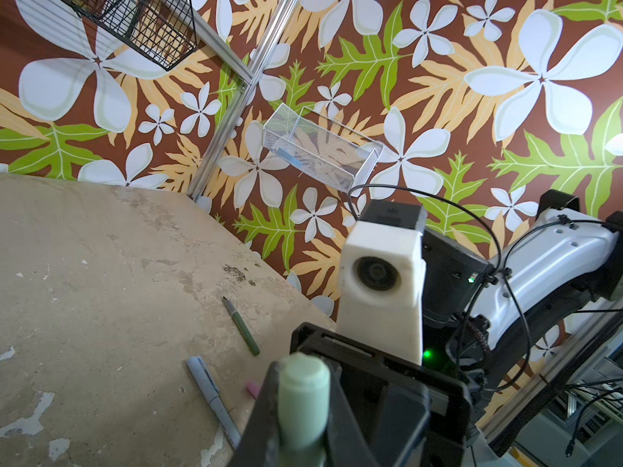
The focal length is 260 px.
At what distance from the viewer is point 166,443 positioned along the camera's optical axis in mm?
246

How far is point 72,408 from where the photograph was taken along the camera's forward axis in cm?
22.3

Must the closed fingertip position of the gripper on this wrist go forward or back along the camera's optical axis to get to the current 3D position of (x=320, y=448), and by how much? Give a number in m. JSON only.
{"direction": "back", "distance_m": 0.028}

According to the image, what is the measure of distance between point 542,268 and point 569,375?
48.9 centimetres

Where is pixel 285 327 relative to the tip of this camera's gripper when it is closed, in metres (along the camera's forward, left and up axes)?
(0.432, 0.047, -0.127)

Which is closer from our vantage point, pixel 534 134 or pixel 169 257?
pixel 169 257

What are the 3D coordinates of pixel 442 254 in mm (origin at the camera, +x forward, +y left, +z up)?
(202, -98, -15)

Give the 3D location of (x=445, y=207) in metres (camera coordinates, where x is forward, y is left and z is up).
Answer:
(0.657, -0.326, 0.060)

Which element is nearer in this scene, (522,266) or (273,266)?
(522,266)

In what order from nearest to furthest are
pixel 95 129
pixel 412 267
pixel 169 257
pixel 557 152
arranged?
pixel 412 267 < pixel 169 257 < pixel 95 129 < pixel 557 152

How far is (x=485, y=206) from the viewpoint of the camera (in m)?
0.634

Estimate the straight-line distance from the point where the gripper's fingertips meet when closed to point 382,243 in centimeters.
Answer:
6.5

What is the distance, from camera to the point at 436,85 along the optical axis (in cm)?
65.0

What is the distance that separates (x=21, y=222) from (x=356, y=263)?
18.89 inches

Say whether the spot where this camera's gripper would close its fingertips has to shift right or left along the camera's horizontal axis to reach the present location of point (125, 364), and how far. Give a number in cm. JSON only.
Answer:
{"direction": "left", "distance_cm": 20.0}

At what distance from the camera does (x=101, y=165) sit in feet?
1.853

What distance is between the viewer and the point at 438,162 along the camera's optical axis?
657 mm

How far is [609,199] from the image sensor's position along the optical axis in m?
0.573

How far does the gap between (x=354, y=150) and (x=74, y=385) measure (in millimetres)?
680

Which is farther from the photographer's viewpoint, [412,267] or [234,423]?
[234,423]

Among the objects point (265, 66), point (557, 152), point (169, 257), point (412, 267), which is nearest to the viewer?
point (412, 267)

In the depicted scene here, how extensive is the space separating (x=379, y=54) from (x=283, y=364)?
793 millimetres

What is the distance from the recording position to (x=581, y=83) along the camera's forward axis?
57.5 centimetres

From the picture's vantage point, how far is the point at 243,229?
83.7 cm

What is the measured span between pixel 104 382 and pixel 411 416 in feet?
0.959

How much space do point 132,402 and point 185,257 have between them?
0.968 feet

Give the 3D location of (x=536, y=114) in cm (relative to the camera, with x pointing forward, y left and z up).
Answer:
(59.9, -49.4, 24.6)
